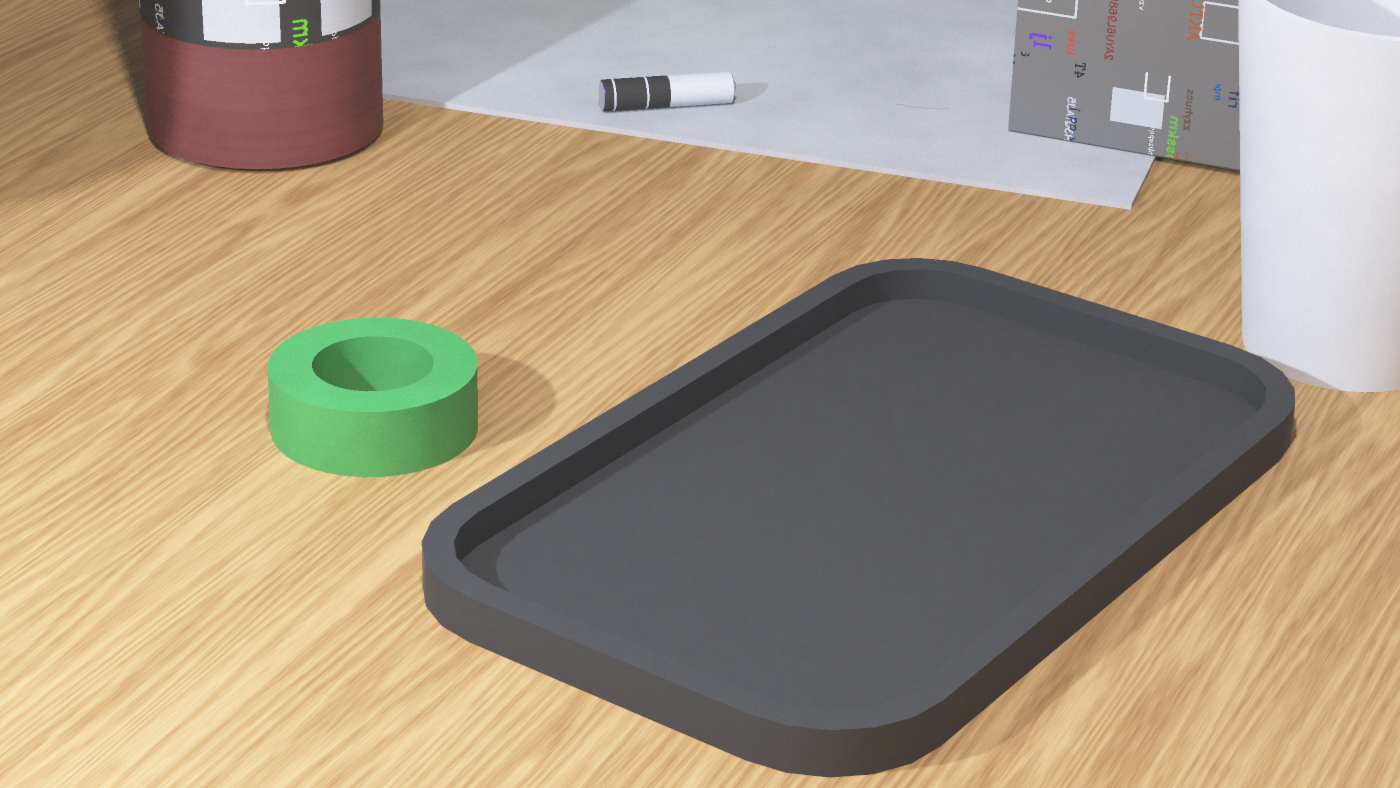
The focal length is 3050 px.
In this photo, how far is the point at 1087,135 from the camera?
0.988 meters

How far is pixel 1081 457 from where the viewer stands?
0.799 meters

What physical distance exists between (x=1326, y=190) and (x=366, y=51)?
316 mm

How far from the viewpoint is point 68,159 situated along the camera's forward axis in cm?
96.5

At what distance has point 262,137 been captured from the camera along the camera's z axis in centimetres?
95.2

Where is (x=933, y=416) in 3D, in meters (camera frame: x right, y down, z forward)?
(0.063, 0.006, 0.818)

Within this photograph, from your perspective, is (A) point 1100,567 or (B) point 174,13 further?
(B) point 174,13

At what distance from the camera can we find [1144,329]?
2.776ft

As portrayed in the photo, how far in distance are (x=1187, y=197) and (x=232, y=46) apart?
301 millimetres

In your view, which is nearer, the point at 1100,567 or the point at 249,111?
the point at 1100,567

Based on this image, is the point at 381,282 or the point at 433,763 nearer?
the point at 433,763

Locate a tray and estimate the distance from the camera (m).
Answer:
[858, 512], 0.770 m

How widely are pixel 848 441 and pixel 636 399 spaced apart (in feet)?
0.187

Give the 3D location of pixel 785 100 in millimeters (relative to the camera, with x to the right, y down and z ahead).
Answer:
(29, -98, 1018)

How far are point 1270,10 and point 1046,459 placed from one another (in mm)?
132

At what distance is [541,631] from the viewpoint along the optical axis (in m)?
0.701

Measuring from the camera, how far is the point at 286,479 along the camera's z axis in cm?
78.5

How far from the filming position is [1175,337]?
33.16 inches
